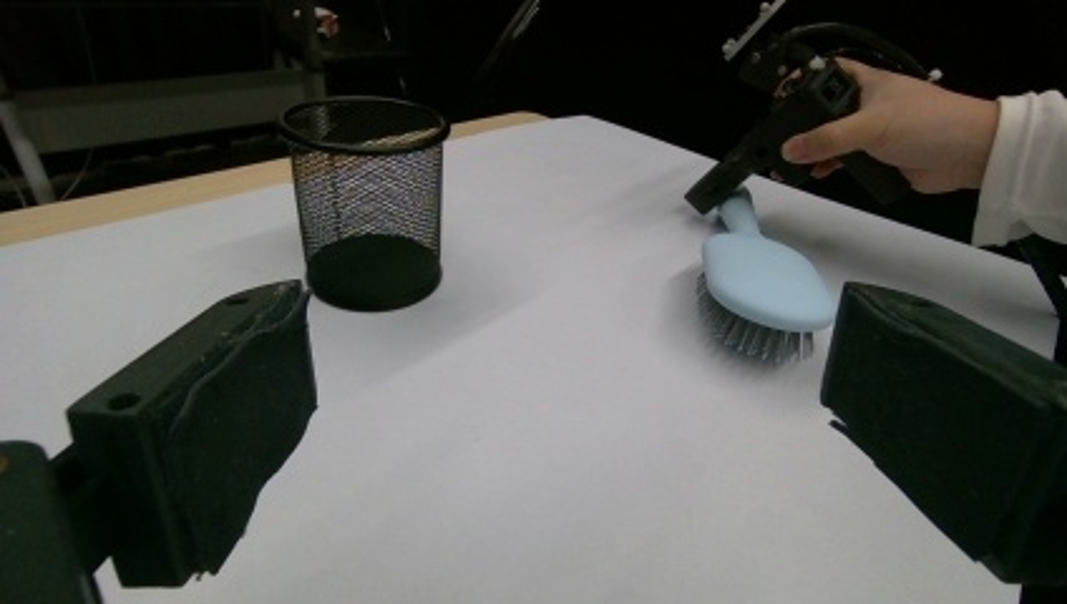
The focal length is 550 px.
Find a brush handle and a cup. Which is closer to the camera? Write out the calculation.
Brush handle: pixel (736, 210), depth ≈ 44.0 cm
Cup: pixel (368, 195), depth ≈ 27.6 cm
Depths: 27.6 < 44.0
Closer: cup
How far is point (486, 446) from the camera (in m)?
0.25
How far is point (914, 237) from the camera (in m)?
0.50
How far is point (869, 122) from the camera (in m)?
0.35
